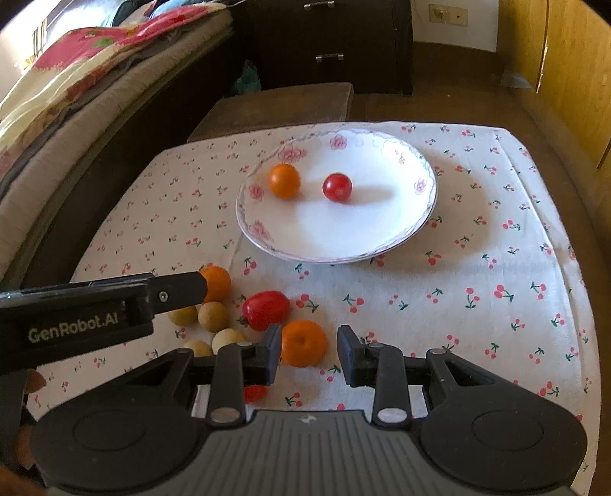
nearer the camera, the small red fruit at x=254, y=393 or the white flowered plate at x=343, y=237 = small red fruit
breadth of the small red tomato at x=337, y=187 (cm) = 2.8
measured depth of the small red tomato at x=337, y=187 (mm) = 259
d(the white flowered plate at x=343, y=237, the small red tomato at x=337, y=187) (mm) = 49
